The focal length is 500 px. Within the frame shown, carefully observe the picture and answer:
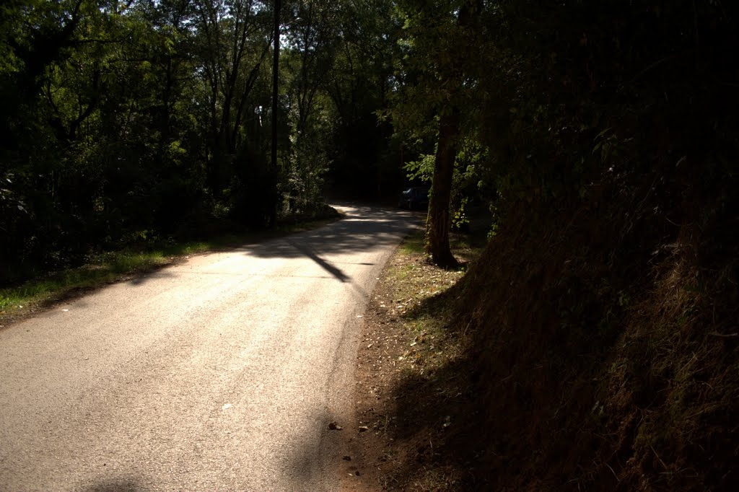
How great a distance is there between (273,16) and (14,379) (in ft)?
92.1

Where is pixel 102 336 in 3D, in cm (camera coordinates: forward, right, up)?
(663, -352, -119)

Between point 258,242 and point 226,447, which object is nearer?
point 226,447

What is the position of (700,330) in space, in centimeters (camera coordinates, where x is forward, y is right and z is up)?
(252, 165, -42)

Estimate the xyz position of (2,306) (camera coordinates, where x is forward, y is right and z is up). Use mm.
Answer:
(7785, -5666, -942)

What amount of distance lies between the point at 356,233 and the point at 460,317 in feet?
49.7

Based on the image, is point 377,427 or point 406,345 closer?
point 377,427

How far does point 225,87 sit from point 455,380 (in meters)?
34.6

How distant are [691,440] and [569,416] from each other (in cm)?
86

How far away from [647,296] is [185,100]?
29901 millimetres

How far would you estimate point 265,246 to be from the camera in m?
16.7

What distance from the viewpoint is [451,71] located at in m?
6.54

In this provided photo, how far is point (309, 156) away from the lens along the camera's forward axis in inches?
1115

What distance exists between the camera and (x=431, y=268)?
12.4 m

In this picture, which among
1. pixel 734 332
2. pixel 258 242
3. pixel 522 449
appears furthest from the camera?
pixel 258 242

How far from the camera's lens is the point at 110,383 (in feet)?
16.9

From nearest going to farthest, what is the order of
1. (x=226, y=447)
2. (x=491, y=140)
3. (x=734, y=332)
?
(x=734, y=332) → (x=226, y=447) → (x=491, y=140)

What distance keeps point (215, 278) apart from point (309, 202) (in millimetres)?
17599

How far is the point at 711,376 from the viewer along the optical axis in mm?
2336

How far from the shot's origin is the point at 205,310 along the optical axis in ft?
26.5

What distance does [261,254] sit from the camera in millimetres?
14750

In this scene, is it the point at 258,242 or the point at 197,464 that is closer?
the point at 197,464

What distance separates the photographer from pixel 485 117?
500 centimetres
